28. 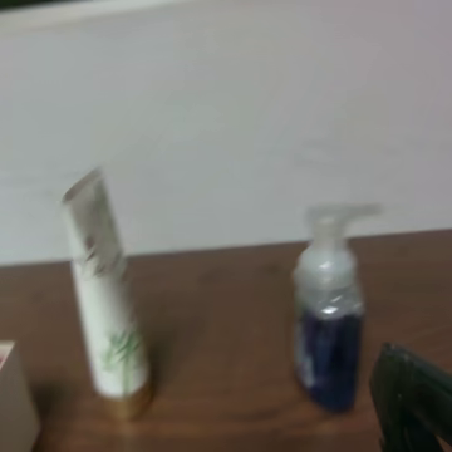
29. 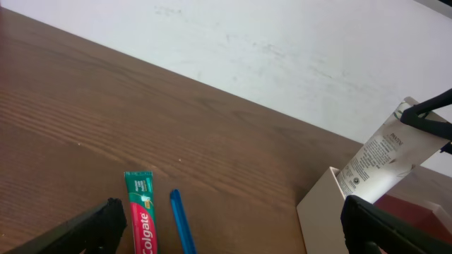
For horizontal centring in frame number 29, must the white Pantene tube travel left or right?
left

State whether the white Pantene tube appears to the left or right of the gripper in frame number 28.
left

